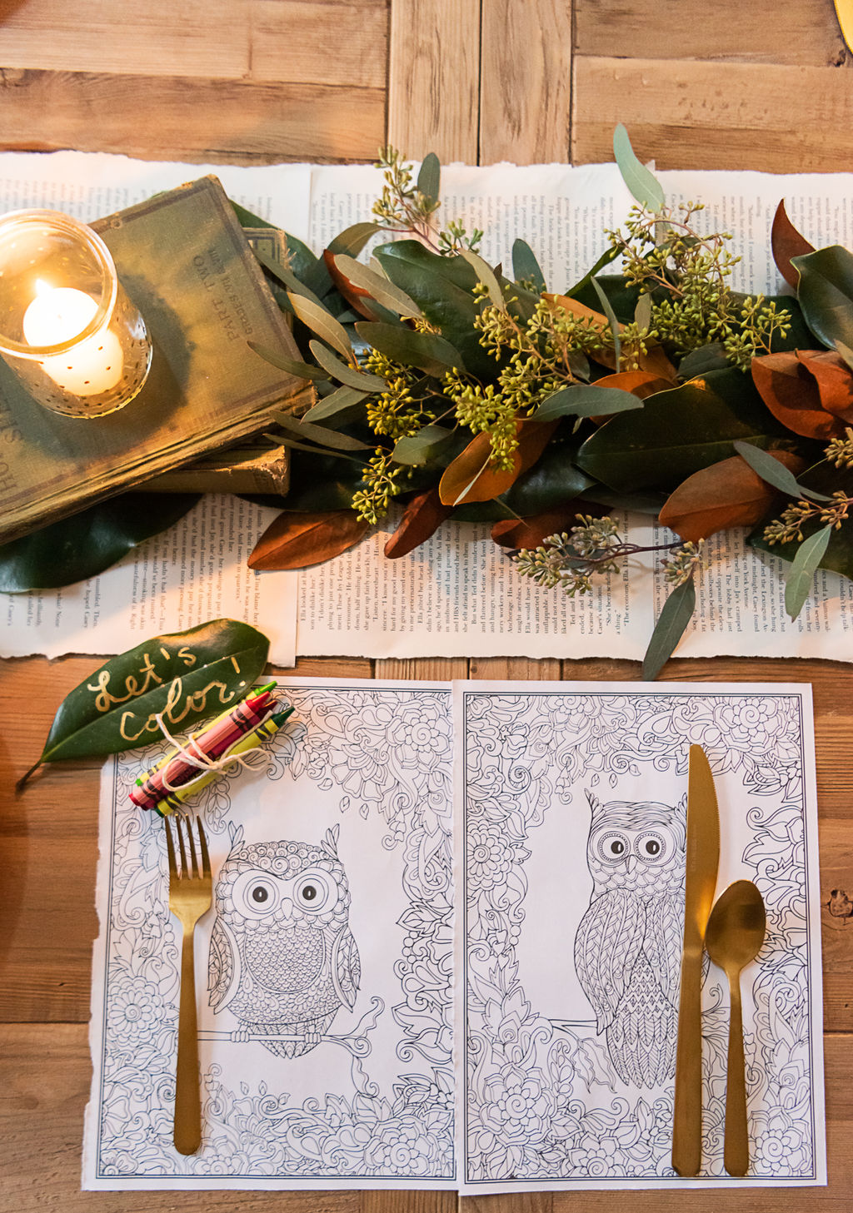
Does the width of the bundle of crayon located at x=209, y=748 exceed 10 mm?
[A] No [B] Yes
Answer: B
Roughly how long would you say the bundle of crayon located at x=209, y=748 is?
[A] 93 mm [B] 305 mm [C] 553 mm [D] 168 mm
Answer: A
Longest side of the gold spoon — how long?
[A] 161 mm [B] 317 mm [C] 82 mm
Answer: A
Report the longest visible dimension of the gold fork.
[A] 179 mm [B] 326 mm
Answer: A
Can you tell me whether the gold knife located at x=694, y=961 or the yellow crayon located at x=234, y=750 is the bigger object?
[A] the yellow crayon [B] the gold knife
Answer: B
